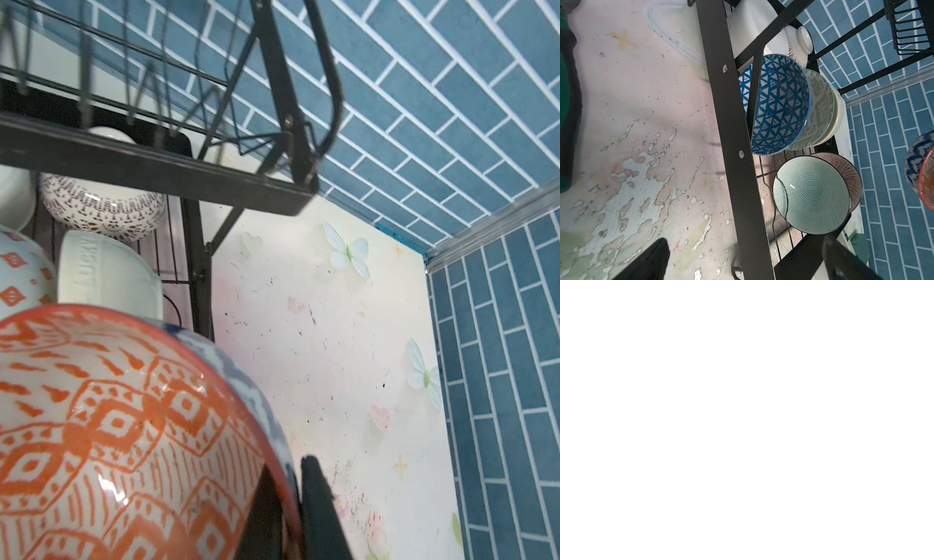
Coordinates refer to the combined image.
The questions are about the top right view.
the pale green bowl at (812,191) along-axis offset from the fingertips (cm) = 15.0
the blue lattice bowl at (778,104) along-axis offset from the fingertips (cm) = 16.3
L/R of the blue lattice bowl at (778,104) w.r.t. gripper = right
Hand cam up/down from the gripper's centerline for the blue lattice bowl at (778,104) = up
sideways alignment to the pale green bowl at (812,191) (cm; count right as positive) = 12.0
